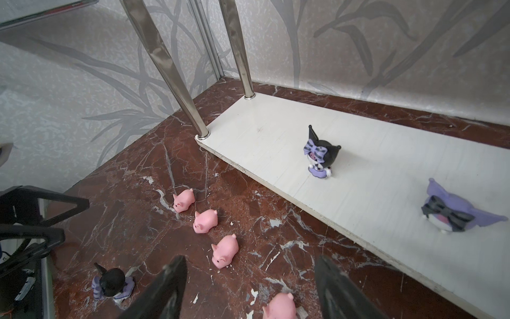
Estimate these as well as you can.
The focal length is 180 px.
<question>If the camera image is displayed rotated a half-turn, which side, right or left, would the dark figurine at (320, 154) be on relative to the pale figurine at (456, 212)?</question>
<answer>Right.</answer>
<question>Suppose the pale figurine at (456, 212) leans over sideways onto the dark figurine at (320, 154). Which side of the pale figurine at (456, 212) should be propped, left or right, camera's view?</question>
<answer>Left.</answer>
